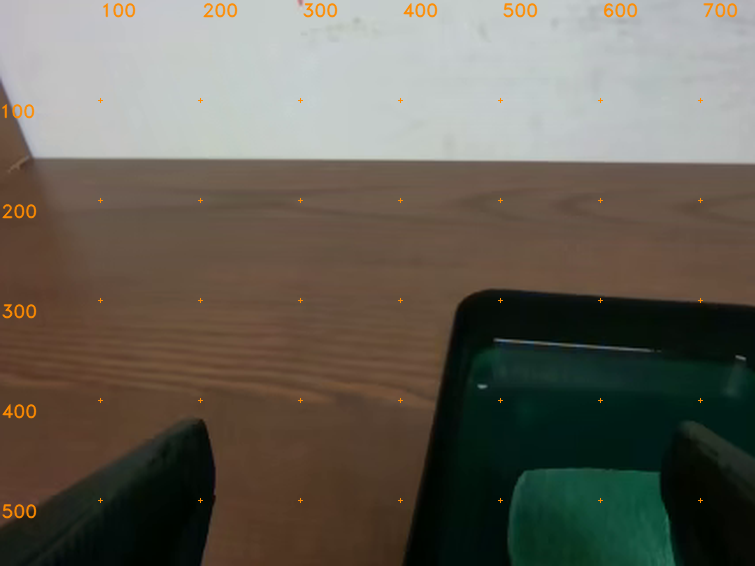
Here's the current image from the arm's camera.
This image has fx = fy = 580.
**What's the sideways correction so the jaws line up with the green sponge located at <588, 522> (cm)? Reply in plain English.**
Should be 5.9 centimetres to the right.

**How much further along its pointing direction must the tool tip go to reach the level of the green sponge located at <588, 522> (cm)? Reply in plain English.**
8.3 centimetres in the pointing direction.

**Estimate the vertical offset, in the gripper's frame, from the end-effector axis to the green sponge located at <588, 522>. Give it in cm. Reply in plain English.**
Around 12.3 centimetres down, I think.

